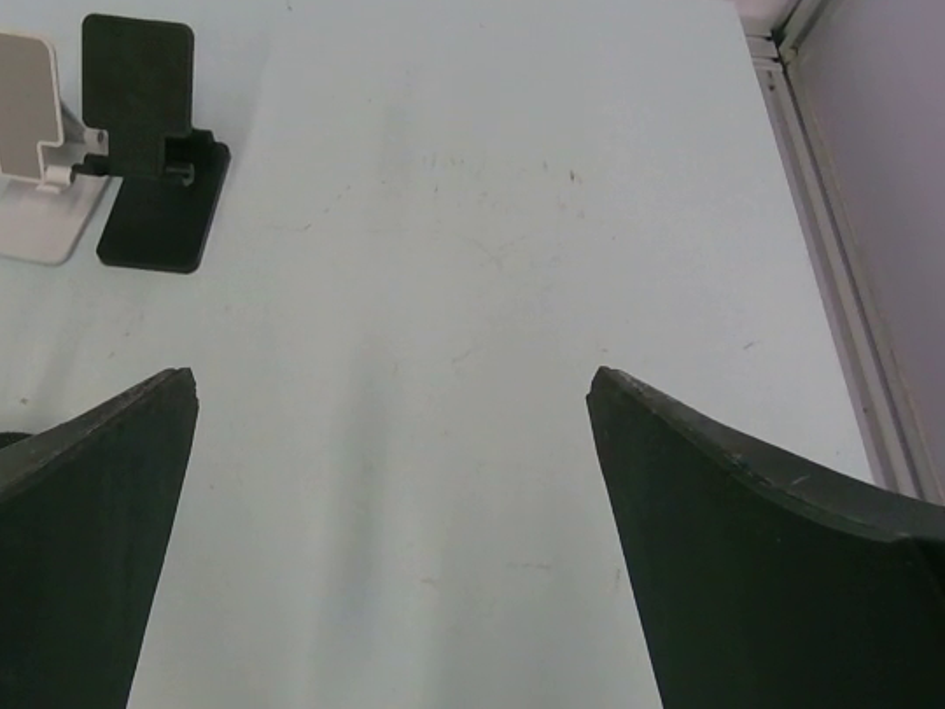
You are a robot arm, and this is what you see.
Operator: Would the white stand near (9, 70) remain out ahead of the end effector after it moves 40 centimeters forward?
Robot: no
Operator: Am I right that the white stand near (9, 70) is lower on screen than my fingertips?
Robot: No.
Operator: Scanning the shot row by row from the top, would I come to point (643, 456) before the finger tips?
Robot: No.
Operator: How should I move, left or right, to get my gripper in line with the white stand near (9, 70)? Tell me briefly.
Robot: The white stand near (9, 70)? left.
